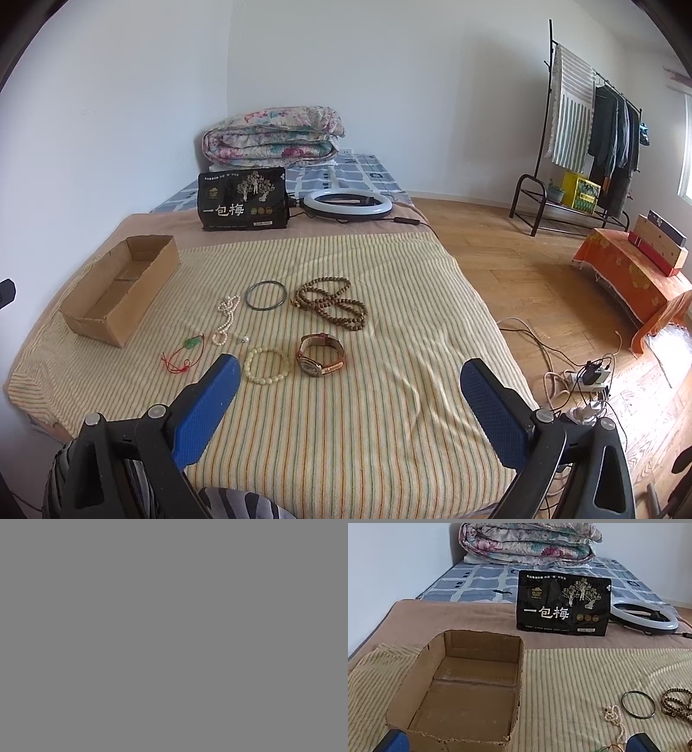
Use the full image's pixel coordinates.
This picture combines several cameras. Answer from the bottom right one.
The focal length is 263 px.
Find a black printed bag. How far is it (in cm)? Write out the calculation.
Position in the image: (564, 603)
Opposite edges: (517, 599), (610, 607)
Apparent size = sqrt((610 - 517)^2 + (607 - 599)^2) = 93 px
True size: about 23.4 cm
Depth = focal length * true size / apparent size = 263 * 23.4 / 93 = 66.2 cm
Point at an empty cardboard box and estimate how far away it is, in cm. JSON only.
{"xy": [463, 700], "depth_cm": 42.7}
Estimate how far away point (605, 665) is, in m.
0.53
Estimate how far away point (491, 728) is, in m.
0.38
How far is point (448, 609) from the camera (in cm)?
75.1
